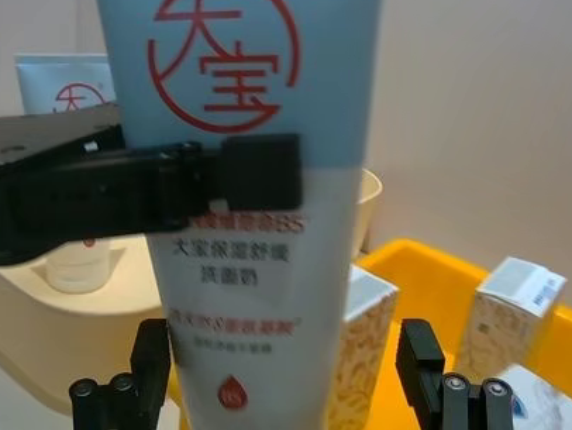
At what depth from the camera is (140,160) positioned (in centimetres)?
11.8

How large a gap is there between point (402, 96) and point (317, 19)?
410 millimetres

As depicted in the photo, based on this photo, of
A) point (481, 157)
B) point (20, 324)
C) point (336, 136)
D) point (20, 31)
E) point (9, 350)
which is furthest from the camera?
point (20, 31)

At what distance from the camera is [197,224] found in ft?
0.431

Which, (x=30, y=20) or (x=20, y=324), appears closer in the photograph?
(x=20, y=324)

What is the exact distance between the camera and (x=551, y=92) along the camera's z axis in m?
0.419

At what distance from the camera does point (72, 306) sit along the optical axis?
40.5 cm

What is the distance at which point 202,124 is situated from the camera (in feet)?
0.393

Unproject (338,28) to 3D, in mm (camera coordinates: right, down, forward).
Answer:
(10, -35, 104)

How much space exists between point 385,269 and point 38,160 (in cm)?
31.2

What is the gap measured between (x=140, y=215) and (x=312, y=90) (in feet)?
0.151

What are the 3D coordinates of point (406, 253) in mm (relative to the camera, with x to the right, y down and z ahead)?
(89, 28, 417)

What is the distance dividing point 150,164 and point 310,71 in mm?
39

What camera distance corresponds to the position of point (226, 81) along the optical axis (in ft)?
0.359

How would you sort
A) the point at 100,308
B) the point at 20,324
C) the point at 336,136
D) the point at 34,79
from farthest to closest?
the point at 100,308
the point at 34,79
the point at 20,324
the point at 336,136

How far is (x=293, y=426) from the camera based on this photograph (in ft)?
0.546

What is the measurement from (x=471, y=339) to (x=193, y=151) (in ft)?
0.808

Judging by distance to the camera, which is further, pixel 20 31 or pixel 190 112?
pixel 20 31

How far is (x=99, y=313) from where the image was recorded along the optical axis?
27.3 cm

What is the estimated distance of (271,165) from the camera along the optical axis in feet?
0.386

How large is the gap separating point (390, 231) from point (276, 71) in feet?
1.460

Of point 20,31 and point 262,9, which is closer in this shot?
point 262,9

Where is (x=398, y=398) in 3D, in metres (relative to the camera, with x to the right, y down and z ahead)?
(0.073, 0.121, 0.366)
